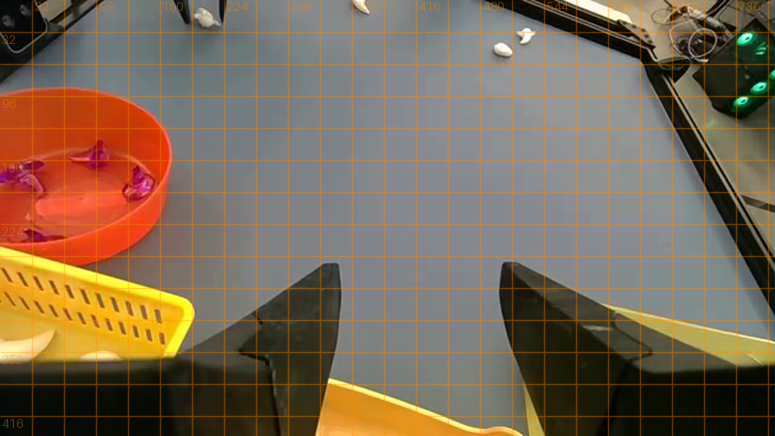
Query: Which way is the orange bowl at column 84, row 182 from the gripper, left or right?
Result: left
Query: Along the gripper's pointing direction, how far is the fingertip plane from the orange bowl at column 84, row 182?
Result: ~0.161 metres
